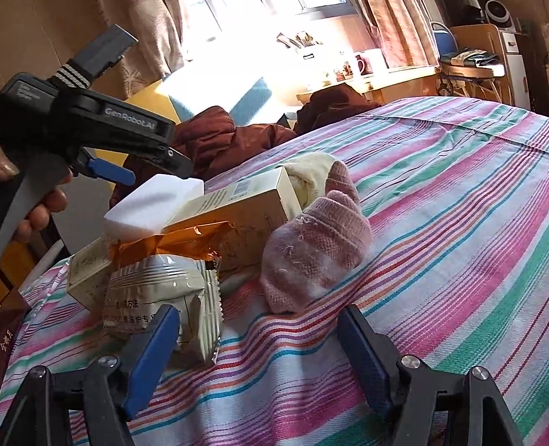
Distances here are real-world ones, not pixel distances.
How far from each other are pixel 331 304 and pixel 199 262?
0.078 meters

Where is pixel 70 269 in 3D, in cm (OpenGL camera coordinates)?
(-19.9, -4.4, -19.9)

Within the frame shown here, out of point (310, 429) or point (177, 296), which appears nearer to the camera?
point (310, 429)

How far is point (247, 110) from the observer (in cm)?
95.4

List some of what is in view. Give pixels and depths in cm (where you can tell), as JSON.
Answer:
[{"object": "pink knitted glove", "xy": [314, 244], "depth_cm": 13.2}, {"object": "pale sachet", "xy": [164, 300]}]

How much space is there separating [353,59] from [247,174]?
109.4 cm

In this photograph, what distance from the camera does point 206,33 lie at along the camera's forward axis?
1.082 m

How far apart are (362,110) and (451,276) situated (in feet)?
1.564

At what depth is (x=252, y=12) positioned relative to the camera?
1091 mm

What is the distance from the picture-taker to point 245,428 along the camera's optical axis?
0.085 metres

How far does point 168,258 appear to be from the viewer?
13.4 centimetres

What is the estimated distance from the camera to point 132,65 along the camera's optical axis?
0.914m

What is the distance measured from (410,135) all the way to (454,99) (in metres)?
0.236

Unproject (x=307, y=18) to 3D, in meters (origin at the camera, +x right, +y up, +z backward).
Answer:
(0.206, 1.137, -1.137)

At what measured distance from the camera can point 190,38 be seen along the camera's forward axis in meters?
0.933

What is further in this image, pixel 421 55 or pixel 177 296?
pixel 421 55

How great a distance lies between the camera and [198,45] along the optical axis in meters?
1.051

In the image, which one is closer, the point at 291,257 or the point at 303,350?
the point at 303,350
